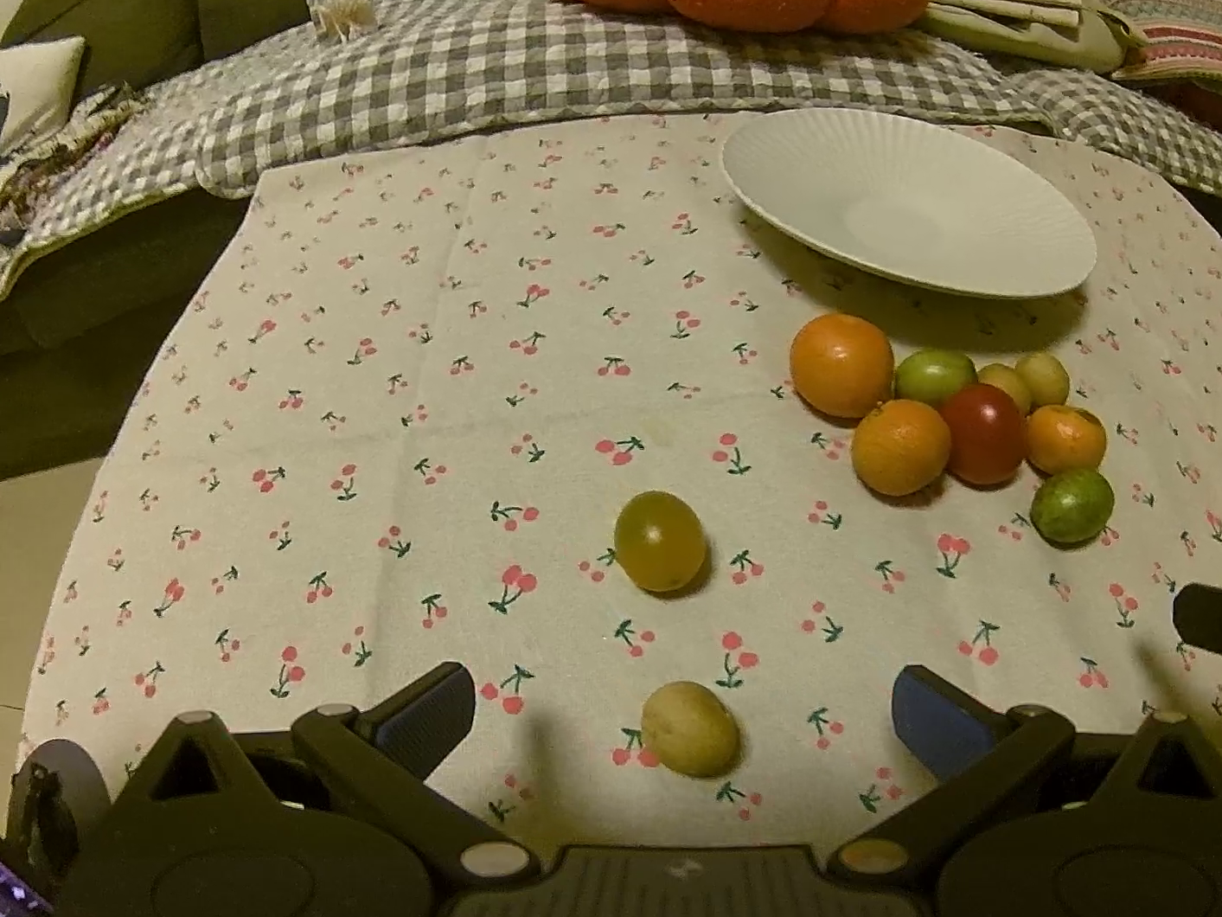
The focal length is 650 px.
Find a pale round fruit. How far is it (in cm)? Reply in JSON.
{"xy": [689, 727], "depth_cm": 16.3}
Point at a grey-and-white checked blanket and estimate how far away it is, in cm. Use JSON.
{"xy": [463, 55], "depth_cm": 38.2}
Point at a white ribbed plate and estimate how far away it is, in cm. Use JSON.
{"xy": [881, 192], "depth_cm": 34.6}
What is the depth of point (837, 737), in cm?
17.8
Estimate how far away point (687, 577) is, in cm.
20.1
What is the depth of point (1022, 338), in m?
0.283
